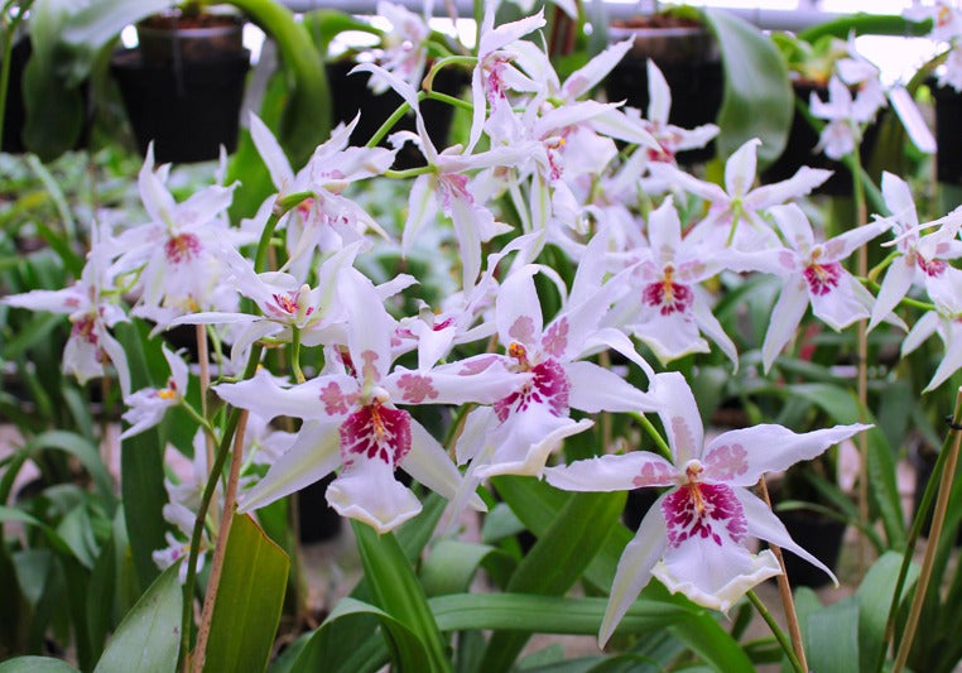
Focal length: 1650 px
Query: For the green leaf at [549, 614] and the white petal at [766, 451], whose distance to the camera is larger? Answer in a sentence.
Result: The green leaf sits farther back.
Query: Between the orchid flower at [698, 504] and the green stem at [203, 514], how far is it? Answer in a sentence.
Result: It comes to 16.4 cm.
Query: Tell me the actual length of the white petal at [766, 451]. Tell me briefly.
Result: Around 5.4 cm long.
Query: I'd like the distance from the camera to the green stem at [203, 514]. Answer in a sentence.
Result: That's 54.7 cm.
